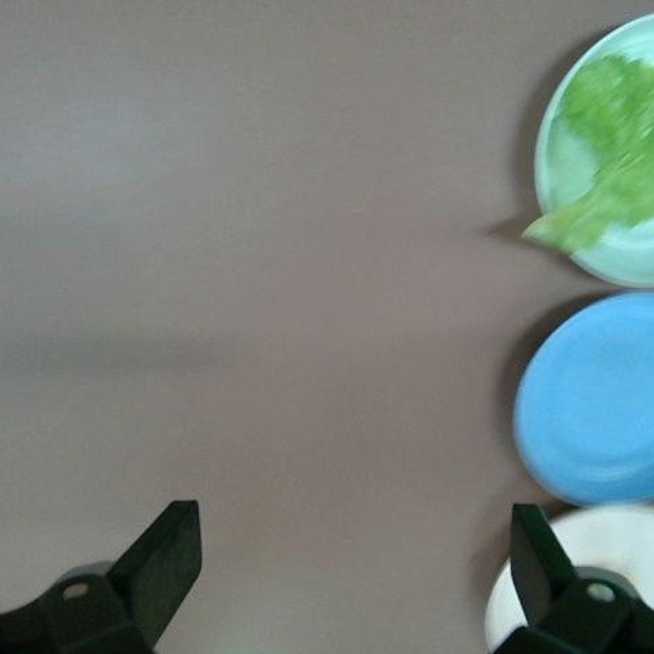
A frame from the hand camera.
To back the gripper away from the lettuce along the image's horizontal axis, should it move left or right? left
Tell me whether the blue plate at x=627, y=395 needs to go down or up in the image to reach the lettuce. up
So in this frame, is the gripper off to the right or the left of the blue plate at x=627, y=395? left
